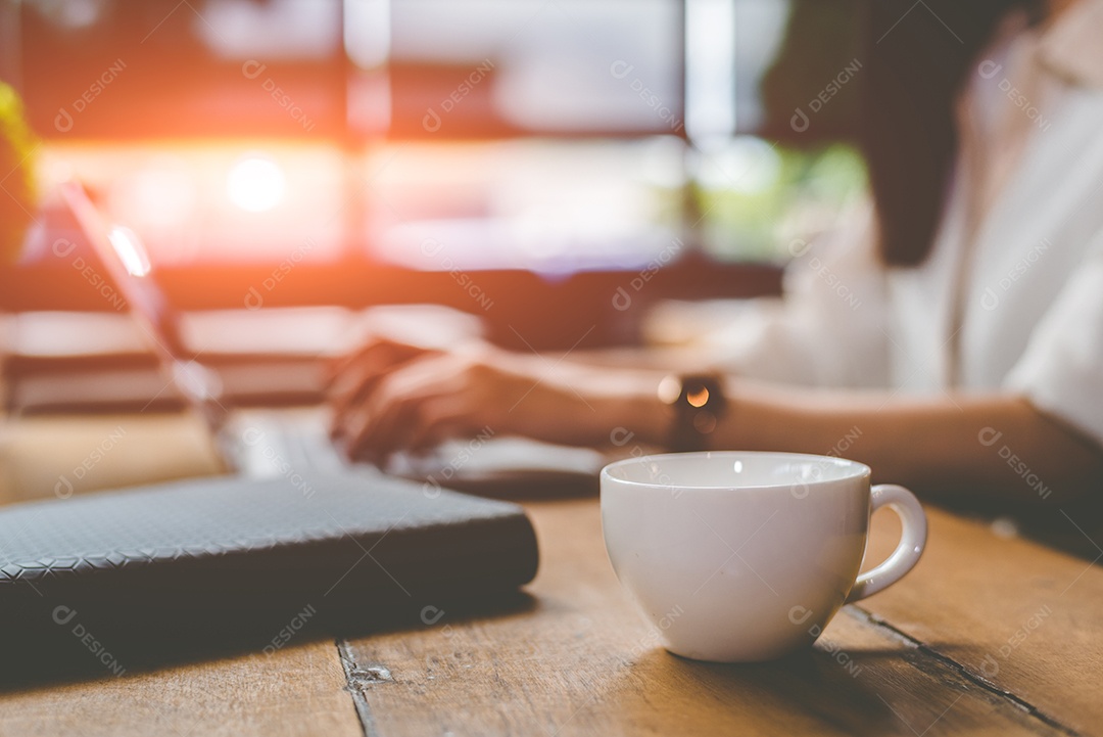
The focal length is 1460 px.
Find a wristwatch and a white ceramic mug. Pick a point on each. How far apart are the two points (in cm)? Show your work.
Wristwatch: at (692, 408), depth: about 83.9 cm
White ceramic mug: at (747, 545), depth: about 54.9 cm
Offset across the image: about 4.4 cm
Depth offset = 83.9 - 54.9 = 29.0 cm
Straight-line distance = sqrt(offset across the image^2 + depth offset^2) = sqrt(4.4^2 + 29.0^2) = 29.3 cm
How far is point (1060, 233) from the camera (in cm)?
95.6
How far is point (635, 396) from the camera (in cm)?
86.5
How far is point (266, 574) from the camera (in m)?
0.585
